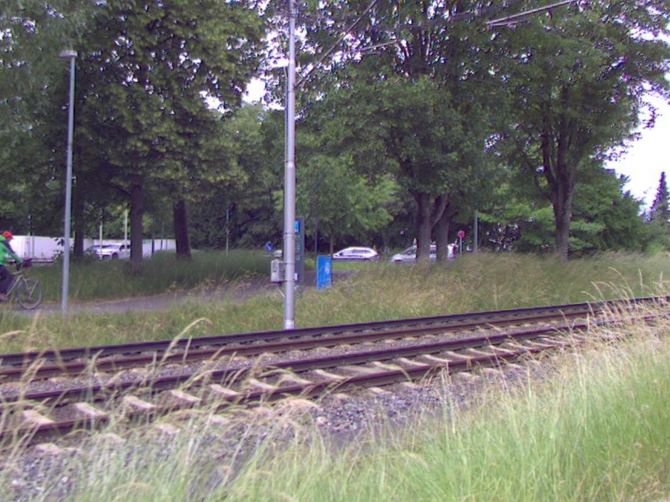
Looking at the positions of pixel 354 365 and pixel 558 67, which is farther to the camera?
pixel 558 67

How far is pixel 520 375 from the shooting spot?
11657mm

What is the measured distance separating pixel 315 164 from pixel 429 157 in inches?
173

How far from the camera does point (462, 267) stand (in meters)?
30.7

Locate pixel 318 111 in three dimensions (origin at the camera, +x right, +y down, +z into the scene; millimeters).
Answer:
(-611, -4490, 27575)

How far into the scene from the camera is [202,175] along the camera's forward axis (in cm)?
2447

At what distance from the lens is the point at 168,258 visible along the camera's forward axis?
105ft

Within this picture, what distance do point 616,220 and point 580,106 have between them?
27.9 metres

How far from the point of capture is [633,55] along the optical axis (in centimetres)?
3559

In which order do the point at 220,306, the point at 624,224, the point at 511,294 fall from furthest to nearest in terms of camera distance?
the point at 624,224 → the point at 511,294 → the point at 220,306

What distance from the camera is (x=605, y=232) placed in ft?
214

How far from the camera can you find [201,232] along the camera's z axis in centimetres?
6699

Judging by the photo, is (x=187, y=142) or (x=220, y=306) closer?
(x=220, y=306)

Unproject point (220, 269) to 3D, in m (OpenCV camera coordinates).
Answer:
(-4.38, 0.68, 30.69)

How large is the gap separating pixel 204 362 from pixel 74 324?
6.27 m

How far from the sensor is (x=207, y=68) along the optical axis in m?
25.5

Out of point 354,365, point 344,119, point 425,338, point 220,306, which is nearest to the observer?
point 354,365

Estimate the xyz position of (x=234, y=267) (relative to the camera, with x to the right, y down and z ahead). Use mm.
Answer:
(-3874, 616, 31160)

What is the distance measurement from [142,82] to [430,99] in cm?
913

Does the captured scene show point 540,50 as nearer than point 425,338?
No

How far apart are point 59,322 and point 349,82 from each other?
13112mm

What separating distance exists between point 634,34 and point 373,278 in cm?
1927

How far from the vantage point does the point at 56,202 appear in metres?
29.1
